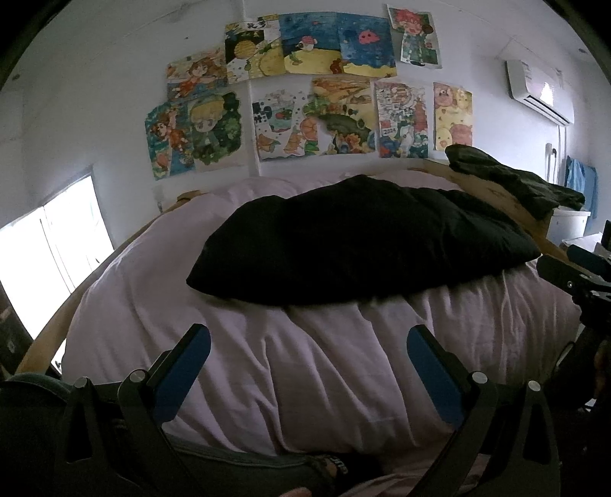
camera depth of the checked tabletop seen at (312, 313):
Not in view.
pale pink quilt pixel:
(305, 363)
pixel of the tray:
Tray not found.
